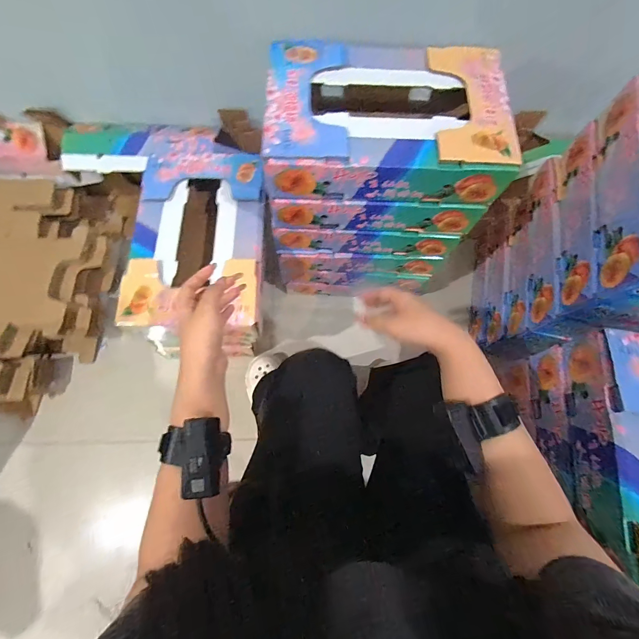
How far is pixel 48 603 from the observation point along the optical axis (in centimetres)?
75.0

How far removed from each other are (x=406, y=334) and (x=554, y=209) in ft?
1.926

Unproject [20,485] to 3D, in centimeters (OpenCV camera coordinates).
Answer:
(-72.5, 40.2, 81.5)

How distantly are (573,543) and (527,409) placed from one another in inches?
17.61

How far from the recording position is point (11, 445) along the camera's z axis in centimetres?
89.1

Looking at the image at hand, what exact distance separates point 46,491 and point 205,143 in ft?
3.094

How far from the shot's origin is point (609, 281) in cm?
52.8

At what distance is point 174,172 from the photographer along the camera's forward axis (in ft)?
2.350

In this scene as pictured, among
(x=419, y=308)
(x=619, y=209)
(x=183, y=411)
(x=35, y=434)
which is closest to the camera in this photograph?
(x=183, y=411)

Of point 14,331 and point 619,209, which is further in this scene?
point 14,331

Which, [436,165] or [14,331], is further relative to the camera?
[14,331]

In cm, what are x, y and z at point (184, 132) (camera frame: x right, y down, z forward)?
(-35.9, -49.6, 89.4)

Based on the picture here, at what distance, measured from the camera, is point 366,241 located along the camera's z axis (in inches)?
28.87

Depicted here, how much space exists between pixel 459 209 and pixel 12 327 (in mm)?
1099

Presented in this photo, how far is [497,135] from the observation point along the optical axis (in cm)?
52.1

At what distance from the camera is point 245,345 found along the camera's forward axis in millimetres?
864

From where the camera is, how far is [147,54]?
3.361ft

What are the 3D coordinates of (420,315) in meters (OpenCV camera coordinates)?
(0.119, -0.005, 0.397)

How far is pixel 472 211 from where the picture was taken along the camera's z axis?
0.623 meters

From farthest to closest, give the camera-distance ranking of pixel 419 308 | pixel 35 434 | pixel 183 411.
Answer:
1. pixel 35 434
2. pixel 419 308
3. pixel 183 411

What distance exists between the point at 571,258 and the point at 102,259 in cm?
115.4

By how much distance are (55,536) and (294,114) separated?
41.10 inches

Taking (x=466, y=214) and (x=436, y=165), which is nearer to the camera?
(x=436, y=165)
